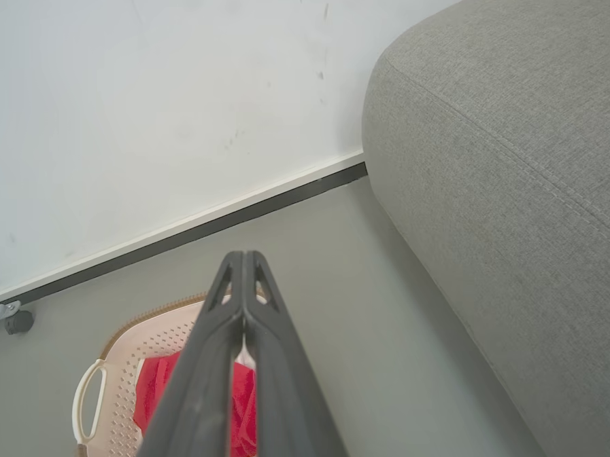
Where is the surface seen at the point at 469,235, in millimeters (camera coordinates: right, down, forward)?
(143, 7, 311)

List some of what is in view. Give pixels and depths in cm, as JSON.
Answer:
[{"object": "basket", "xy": [121, 362], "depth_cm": 47.1}]

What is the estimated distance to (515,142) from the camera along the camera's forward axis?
10.41 inches

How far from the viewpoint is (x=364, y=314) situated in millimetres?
549

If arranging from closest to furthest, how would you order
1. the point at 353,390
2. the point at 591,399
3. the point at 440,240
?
the point at 591,399
the point at 440,240
the point at 353,390

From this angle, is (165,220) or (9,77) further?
(165,220)

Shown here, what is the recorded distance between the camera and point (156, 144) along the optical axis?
0.611 metres

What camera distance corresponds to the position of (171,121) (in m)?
0.590

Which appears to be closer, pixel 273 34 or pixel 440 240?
pixel 440 240

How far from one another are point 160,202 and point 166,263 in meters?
0.151

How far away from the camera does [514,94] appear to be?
28.2 centimetres

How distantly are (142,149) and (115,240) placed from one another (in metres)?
0.256

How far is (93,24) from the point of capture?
18.53 inches

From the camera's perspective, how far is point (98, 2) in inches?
17.92

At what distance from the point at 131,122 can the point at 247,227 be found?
0.321 m

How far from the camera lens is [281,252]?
68.1 cm

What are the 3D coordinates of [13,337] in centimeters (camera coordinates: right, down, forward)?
(-73.7, 27.4, 71.2)

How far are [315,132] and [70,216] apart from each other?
0.555 meters
